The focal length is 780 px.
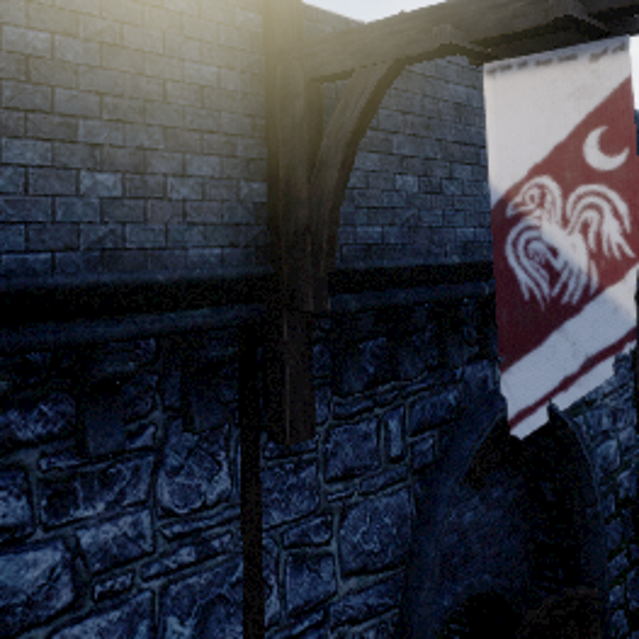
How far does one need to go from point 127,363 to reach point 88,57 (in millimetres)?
2249

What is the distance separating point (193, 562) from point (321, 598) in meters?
1.85

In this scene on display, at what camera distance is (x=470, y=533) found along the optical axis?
1231cm

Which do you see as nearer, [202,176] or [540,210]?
[540,210]

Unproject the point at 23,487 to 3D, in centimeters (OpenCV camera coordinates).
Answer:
(-209, 112, 567)

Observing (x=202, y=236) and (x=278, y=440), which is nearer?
(x=202, y=236)

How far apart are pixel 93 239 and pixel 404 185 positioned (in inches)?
156

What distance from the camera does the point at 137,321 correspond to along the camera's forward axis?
5810 mm

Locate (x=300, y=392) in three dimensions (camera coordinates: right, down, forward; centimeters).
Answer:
(-18, 56, 683)

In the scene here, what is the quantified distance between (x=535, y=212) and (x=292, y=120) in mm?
2136

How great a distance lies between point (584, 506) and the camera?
42.2 ft

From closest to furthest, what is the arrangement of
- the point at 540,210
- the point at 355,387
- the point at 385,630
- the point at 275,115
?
the point at 540,210 → the point at 275,115 → the point at 355,387 → the point at 385,630

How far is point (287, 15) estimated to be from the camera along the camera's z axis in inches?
257

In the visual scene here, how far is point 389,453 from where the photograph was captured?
29.7ft

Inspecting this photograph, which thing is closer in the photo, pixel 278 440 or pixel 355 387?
pixel 278 440

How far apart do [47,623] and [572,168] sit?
490 centimetres

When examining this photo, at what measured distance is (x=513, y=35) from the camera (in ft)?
16.8

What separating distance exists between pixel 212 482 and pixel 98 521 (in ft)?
3.74

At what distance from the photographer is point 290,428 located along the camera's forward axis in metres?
6.75

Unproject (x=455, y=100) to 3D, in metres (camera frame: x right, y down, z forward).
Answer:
(1.62, -2.66, 9.08)

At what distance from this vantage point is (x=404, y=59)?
18.7 ft

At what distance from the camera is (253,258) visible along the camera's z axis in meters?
6.58

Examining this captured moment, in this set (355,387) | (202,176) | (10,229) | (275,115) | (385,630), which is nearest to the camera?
(10,229)
